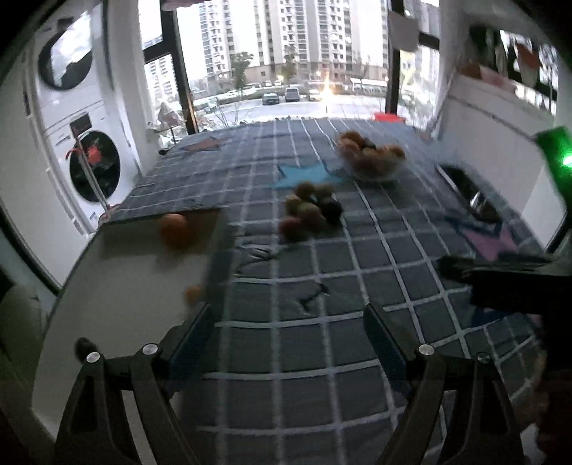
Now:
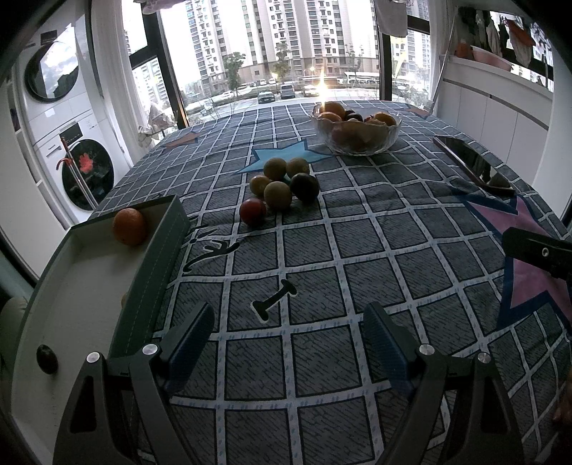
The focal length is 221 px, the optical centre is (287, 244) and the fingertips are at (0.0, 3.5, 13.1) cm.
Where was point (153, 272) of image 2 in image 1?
[212, 273]
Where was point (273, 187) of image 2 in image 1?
[307, 208]
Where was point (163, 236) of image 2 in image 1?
[216, 243]
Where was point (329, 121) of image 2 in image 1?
[350, 151]
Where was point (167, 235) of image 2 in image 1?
[219, 243]
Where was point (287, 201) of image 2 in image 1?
[317, 220]
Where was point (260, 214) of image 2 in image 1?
[298, 230]
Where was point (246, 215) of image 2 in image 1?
[286, 230]
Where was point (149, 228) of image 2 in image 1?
[196, 233]
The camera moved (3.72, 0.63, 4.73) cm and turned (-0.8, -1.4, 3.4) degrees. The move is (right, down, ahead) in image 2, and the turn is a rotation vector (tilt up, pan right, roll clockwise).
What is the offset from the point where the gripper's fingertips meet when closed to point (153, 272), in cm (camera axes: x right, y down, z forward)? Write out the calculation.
In image 1: (212, 273)
Lens distortion: too large to triangulate
Estimated depth ≈ 13.6 cm
Right of the camera ≈ -9.5 cm
Down from the camera ≈ 1.9 cm
From the fingertips = (right, down, depth) - fingertips = (-9.5, 1.9, 13.6) - (0.0, 3.5, 13.1) = (-9.5, -1.6, 0.5) cm
Between the fingers? no
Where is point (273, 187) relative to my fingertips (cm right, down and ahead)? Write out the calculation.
In image 1: (307, 208)
Lens distortion: small
Corrected for the turn = (307, 208) rotated by (0.8, 1.4, -3.4) degrees = (310, 203)
Shift in x = 310 - 273 = 37 px
Pixels from centre = 310 - 287 = 23 px
Depth = (focal length × move right - pixels from centre × move ahead) / shift = (221 × 3.72 - 23 × 4.73) / 37 = (822.12 - 108.79) / 37 = 713.33 / 37 = 19.3 cm
Right of the camera = (x - centre x) × depth / focal length = (273 - 287) × 19.3 / 221 = -1.2 cm
Down from the camera = (y - centre y) × depth / focal length = (187 - 244) × 19.3 / 221 = -5.0 cm
From the fingertips = (right, down, depth) - fingertips = (-1.2, -5.0, 19.3) - (0.0, 3.5, 13.1) = (-1.2, -8.5, 6.2) cm
Between the fingers? no
